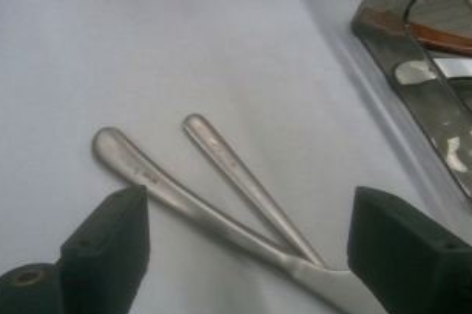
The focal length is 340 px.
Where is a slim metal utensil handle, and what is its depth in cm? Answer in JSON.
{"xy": [198, 126], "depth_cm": 17.8}
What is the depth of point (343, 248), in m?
0.166
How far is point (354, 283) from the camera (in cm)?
14.9
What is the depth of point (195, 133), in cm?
17.7
